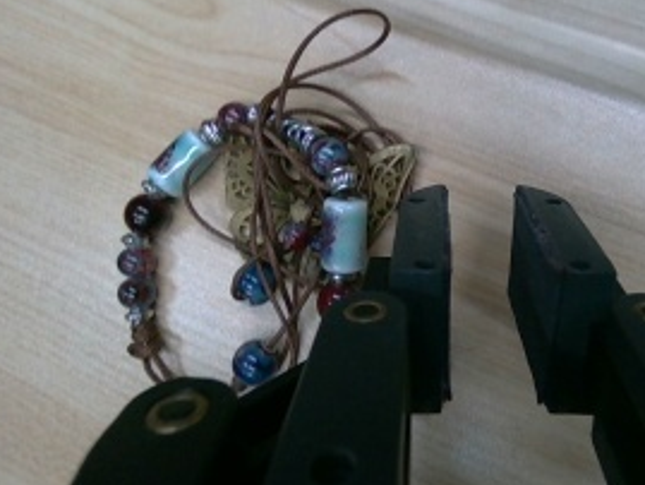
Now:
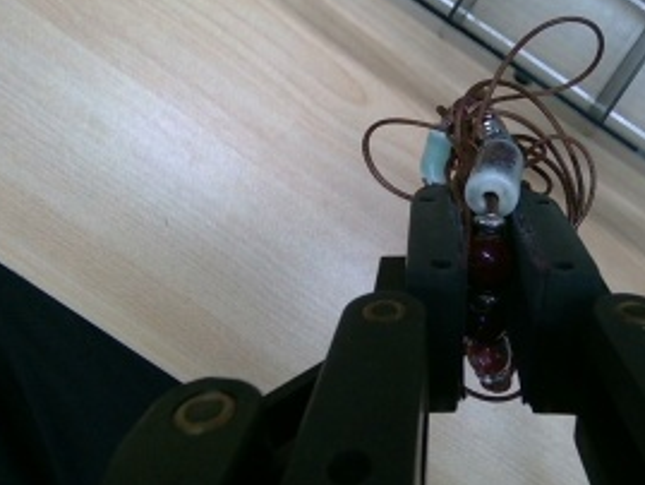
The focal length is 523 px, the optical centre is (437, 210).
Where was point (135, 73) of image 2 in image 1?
out of view
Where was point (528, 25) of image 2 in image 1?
out of view
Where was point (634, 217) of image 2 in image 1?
out of view
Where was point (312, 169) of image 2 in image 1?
[154, 123]
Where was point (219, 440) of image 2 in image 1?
on the gripper
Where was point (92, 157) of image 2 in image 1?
out of view
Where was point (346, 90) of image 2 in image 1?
[186, 4]
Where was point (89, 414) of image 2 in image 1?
out of view
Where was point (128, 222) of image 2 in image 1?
out of view
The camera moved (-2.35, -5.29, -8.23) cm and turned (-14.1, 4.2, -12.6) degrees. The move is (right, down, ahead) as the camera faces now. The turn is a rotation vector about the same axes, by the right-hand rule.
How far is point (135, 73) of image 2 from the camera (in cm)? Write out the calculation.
In image 1: out of view, so can't triangulate
Depth by eye ≈ 19.5 cm
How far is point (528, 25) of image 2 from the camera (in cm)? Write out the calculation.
In image 1: out of view, so can't triangulate
Depth by eye ≈ 18.8 cm
